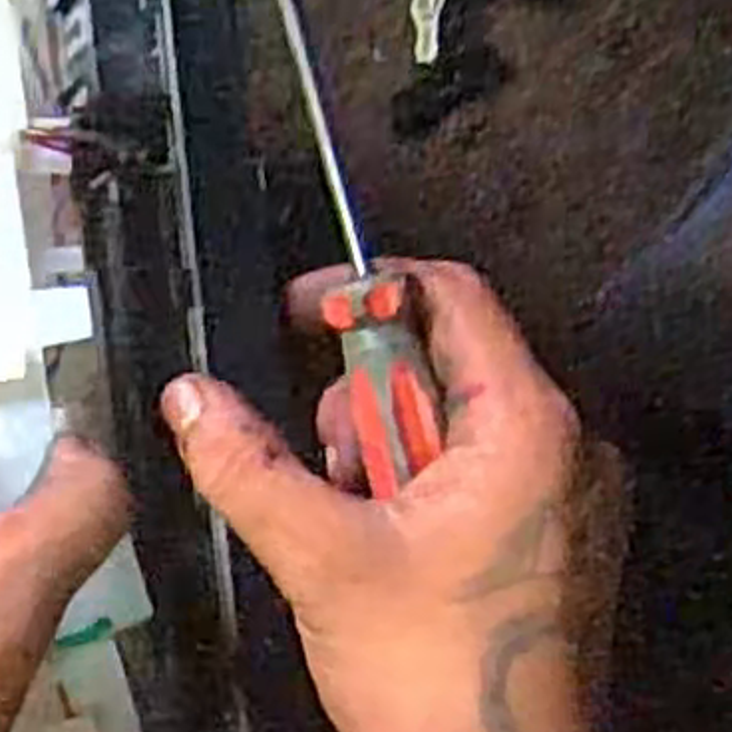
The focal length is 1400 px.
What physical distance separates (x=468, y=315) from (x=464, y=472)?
0.130ft

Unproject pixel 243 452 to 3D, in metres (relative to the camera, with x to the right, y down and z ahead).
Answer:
(-0.028, 0.020, 0.317)

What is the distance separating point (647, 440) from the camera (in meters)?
0.741

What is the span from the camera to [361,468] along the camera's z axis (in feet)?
1.128

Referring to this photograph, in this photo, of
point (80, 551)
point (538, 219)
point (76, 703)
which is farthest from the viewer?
point (538, 219)

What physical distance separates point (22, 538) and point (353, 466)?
3.69 inches

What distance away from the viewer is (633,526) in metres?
0.750

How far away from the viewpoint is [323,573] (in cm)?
30.7

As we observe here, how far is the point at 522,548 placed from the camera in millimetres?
306

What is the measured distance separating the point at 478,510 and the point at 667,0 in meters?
0.517

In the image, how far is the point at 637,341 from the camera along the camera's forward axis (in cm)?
74.1

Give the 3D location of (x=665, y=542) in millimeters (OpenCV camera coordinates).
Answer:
(151, 91, 738)

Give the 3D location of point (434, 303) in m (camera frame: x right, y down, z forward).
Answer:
(0.016, -0.014, 0.337)

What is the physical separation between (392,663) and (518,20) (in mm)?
502

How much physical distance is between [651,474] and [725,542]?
50mm

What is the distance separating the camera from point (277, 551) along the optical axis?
0.309m

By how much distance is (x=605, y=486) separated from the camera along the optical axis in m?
0.755

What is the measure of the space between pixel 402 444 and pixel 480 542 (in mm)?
36

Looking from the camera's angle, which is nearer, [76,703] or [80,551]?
[80,551]

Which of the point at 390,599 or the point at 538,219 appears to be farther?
the point at 538,219

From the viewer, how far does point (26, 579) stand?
10.86 inches

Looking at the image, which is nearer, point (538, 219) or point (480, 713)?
point (480, 713)

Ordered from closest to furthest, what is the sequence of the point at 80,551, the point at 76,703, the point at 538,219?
the point at 80,551 → the point at 76,703 → the point at 538,219
